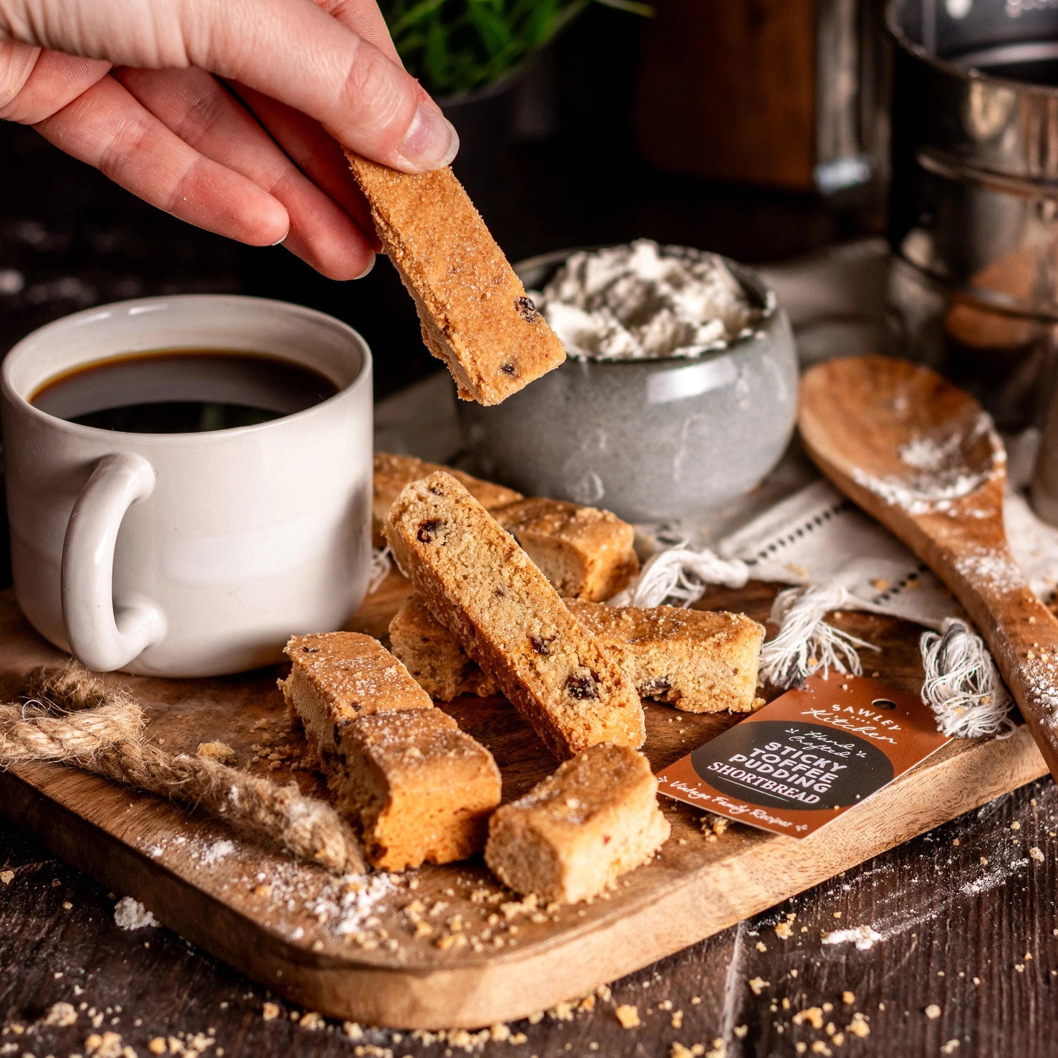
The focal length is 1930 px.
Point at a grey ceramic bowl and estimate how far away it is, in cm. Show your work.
Location: (645, 421)
Edge pixels: (467, 453), (795, 390)
Span in the image = √((795 − 467)² + (453 − 390)²) = 334 px
Physical span ≈ 9.3 cm
Depth = focal length × physical span / span in the image = 1930 × 9.3 / 334 = 53.7 cm
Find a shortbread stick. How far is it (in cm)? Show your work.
Location: (627, 636)
Edge pixels: (393, 645), (758, 658)
Span in the image = √((758 − 393)² + (658 − 645)²) = 365 px
Physical span ≈ 8.9 cm
Depth = focal length × physical span / span in the image = 1930 × 8.9 / 365 = 47.1 cm
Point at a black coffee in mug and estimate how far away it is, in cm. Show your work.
Location: (182, 392)
Edge pixels: (30, 398), (335, 385)
Span in the image = √((335 − 30)² + (398 − 385)²) = 305 px
Physical span ≈ 7.8 cm
Depth = focal length × physical span / span in the image = 1930 × 7.8 / 305 = 49.4 cm
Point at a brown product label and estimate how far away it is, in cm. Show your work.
Location: (806, 756)
Edge pixels: (660, 791), (931, 715)
Span in the image = √((931 − 660)² + (791 − 715)²) = 281 px
Physical span ≈ 6.6 cm
Depth = focal length × physical span / span in the image = 1930 × 6.6 / 281 = 45.3 cm
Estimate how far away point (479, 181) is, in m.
0.66
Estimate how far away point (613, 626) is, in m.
0.48
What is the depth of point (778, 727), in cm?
46.1
